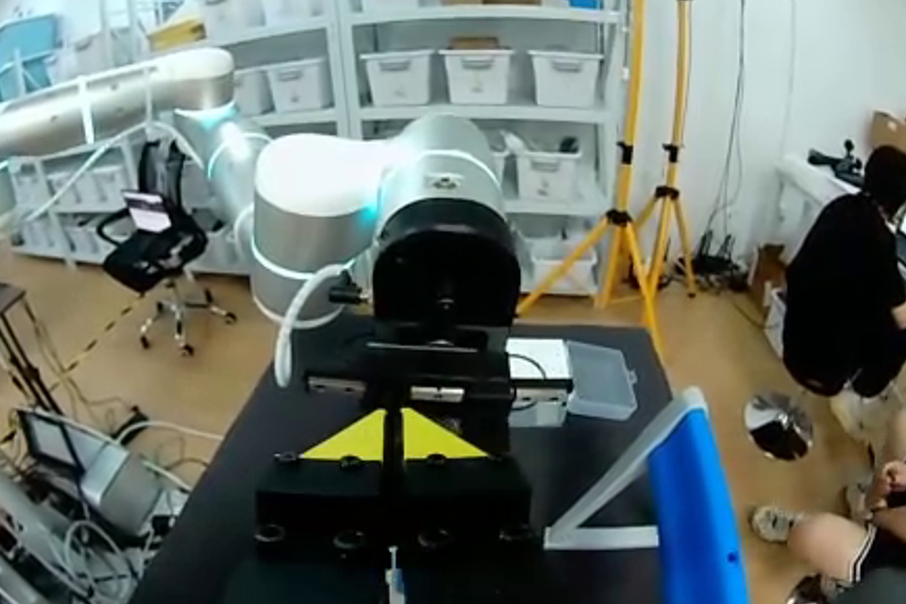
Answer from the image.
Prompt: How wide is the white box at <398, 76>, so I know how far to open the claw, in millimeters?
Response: 250

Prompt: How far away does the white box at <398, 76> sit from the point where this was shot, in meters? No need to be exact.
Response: 1.70

